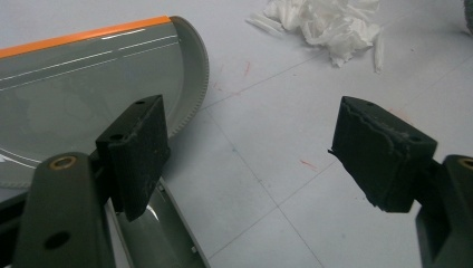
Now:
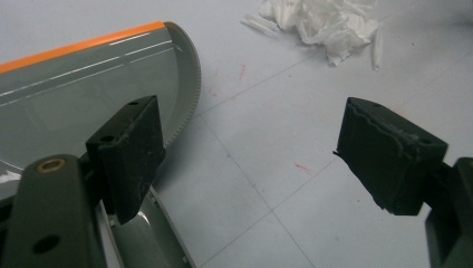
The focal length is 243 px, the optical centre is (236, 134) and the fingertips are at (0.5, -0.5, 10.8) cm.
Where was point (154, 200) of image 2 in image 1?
[161, 188]
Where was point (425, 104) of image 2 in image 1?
[425, 107]
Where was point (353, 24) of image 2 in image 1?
[355, 27]
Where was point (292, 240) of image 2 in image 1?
[299, 236]
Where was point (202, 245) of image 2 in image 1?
[208, 239]
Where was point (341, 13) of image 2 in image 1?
[345, 16]
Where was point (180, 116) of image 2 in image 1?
[186, 109]
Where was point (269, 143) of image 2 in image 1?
[274, 139]
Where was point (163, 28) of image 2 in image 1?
[168, 22]
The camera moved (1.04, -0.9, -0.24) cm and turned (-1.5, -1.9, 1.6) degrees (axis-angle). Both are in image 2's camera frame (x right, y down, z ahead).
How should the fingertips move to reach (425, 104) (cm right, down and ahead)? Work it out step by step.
Same point in image 1: (425, 107)
Lens distortion: small
Without the rotation = (425, 107) rotated by (1.5, 1.9, -1.6) degrees = (438, 94)
Parallax in x = 438 - 425 = 13 px
Pixels from centre = 438 - 236 = 202 px
Depth = (focal length * move right - pixels from centre * move ahead) / parallax = (243 * 1.04 - 202 * (-0.24)) / 13 = (252.72 - (-48.48)) / 13 = 301.2 / 13 = 23.2 cm
Right of the camera ≈ 18.3 cm
Down from the camera ≈ -2.9 cm
Offset = (right, down, depth) - fingertips = (18.3, -2.9, 23.2) - (0.5, -0.5, 10.8) = (17.8, -2.4, 12.4) cm
Between the fingers? no
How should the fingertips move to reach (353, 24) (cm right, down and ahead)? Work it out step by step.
Same point in image 1: (355, 27)
Lens distortion: small, but the point shifts too little to triangulate reliably
Depth by eye ≈ 25.0 cm
Right of the camera ≈ 12.1 cm
Down from the camera ≈ -11.5 cm
Offset = (right, down, depth) - fingertips = (12.1, -11.5, 25.0) - (0.5, -0.5, 10.8) = (11.6, -11.0, 14.2) cm
Between the fingers? no
